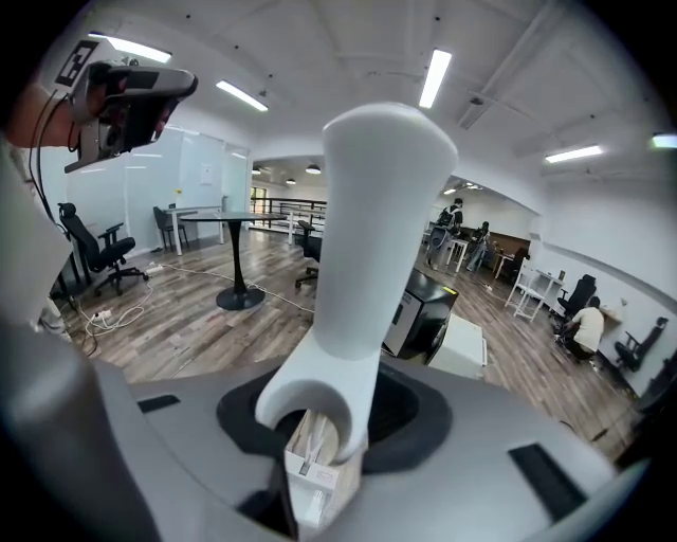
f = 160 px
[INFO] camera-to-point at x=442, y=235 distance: 8.9 feet
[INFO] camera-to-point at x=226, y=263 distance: 6.2 feet
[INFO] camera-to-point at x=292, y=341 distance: 3.1 feet
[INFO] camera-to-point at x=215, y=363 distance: 2.2 feet
